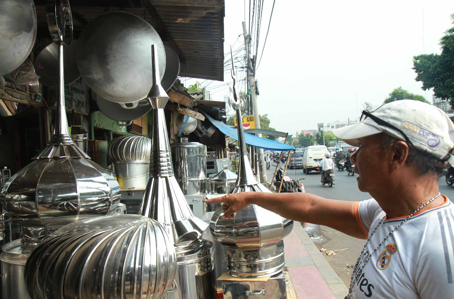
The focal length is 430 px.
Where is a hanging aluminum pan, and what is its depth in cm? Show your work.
Pixel: (119, 56)
Edge pixels: (109, 12), (123, 119)
Apparent size = √((123 - 109)² + (119 - 12)²) = 108 px
Actual size ≈ 76.2 cm
Depth = focal length × actual size / apparent size = 430 × 76.2 / 108 = 303.4 cm
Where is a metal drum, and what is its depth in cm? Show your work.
Pixel: (190, 166)
Edge pixels: (185, 142), (195, 194)
Apparent size = √((195 - 185)² + (194 - 142)²) = 53 px
Actual size ≈ 61.0 cm
Depth = focal length × actual size / apparent size = 430 × 61.0 / 53 = 494.9 cm
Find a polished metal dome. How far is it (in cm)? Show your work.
Pixel: (249, 224)
Edge pixels: (233, 67), (257, 276)
Apparent size = √((257 - 233)² + (276 - 67)²) = 210 px
Actual size ≈ 133.2 cm
Depth = focal length × actual size / apparent size = 430 × 133.2 / 210 = 272.7 cm
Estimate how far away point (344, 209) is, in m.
2.799
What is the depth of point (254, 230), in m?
2.647
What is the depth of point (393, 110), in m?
2.232
